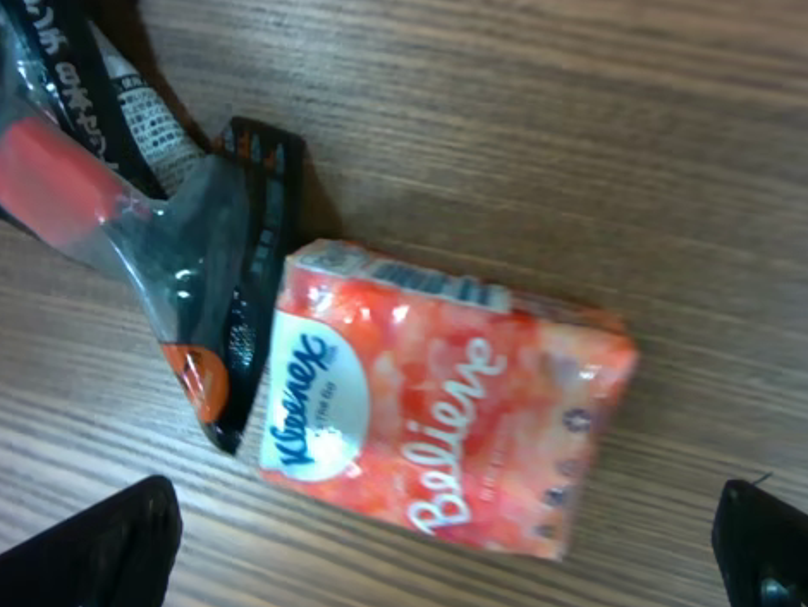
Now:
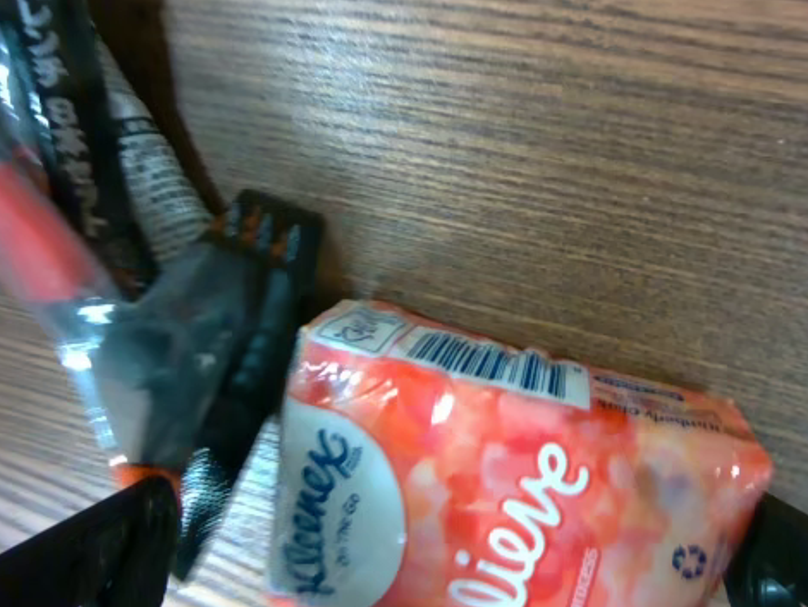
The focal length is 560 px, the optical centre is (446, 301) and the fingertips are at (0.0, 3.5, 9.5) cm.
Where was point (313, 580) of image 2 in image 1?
[297, 453]
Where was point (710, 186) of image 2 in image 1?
[604, 150]
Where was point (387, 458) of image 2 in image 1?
[356, 353]
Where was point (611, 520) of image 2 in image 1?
[521, 392]
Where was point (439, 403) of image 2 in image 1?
[395, 310]
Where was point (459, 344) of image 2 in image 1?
[411, 271]
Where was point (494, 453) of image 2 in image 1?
[437, 346]
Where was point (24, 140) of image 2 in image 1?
[40, 102]
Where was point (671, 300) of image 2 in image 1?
[576, 239]
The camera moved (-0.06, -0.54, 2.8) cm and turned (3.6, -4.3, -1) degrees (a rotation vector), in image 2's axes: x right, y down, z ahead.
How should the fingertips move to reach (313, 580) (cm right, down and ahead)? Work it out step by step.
Match in image 1: (297, 453)
Lens distortion: small
Corrected for the turn = (297, 453) rotated by (-3.6, 4.3, 1) degrees = (336, 486)
Disparity in y = 486 - 580 = -94 px
Pixels from centre = 486 - 301 = 185 px
Depth = (focal length · move down - pixels from centre · move ahead) / disparity = (560 · (-0.54) - 185 · 2.8) / (-94) = (-302.4 - 518) / (-94) = -820.4 / (-94) = 8.7 cm
Right of the camera = (x - centre x) · depth / focal length = (313 - 446) · 8.7 / 560 = -2.1 cm
Down from the camera = (y - centre y) · depth / focal length = (580 - 301) · 8.7 / 560 = 4.3 cm
From the fingertips = (right, down, depth) - fingertips = (-2.1, 4.3, 8.7) - (0.0, 3.5, 9.5) = (-2.1, 0.8, -0.8) cm
Is that point where the fingertips would close? maybe
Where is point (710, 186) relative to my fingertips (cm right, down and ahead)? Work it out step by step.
Match in image 1: (604, 150)
Lens distortion: small
Corrected for the turn = (604, 150) rotated by (-3.6, 4.3, 1) degrees = (650, 187)
Disparity in x = 650 - 710 = -60 px
Pixels from centre = 650 - 446 = 204 px
Depth = (focal length · move right - pixels from centre · move ahead) / disparity = (560 · (-0.06) - 204 · 2.8) / (-60) = (-33.6 - 571.2) / (-60) = -604.8 / (-60) = 10.1 cm
Right of the camera = (x - centre x) · depth / focal length = (710 - 446) · 10.1 / 560 = 4.8 cm
Down from the camera = (y - centre y) · depth / focal length = (186 - 301) · 10.1 / 560 = -2.1 cm
From the fingertips = (right, down, depth) - fingertips = (4.8, -2.1, 10.1) - (0.0, 3.5, 9.5) = (4.8, -5.6, 0.6) cm
Is that point where the fingertips would close? no
